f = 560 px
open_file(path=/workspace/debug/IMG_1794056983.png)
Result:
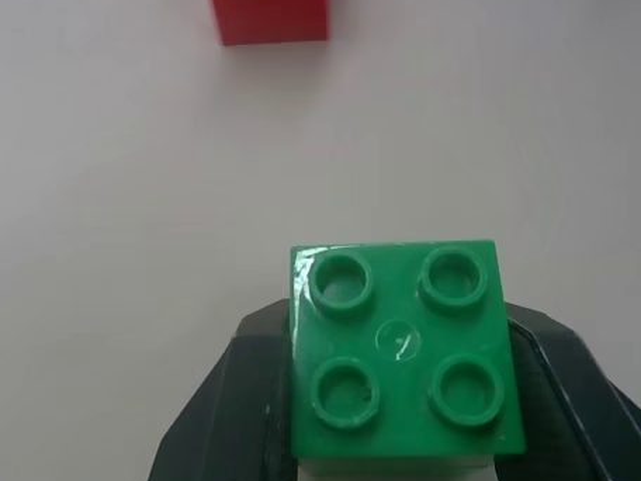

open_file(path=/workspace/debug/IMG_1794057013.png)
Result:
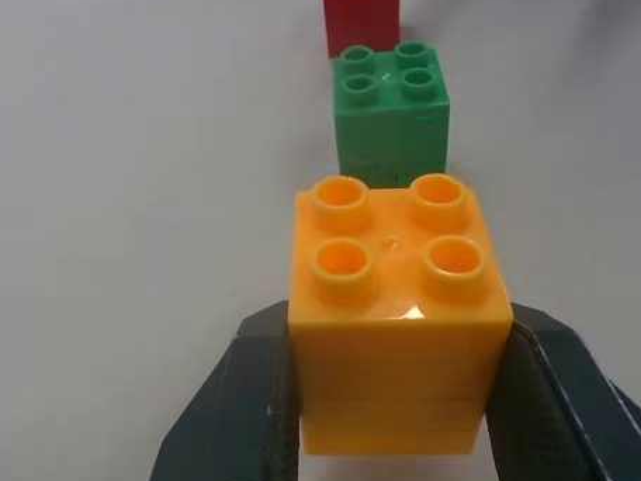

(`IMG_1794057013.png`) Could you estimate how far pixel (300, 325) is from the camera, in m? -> 0.079
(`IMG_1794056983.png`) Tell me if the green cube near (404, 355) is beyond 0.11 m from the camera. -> no
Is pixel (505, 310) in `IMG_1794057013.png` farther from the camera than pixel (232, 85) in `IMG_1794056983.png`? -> no
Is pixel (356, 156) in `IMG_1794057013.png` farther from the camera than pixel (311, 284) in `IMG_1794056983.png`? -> yes
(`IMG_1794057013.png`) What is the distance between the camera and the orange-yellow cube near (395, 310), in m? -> 0.079
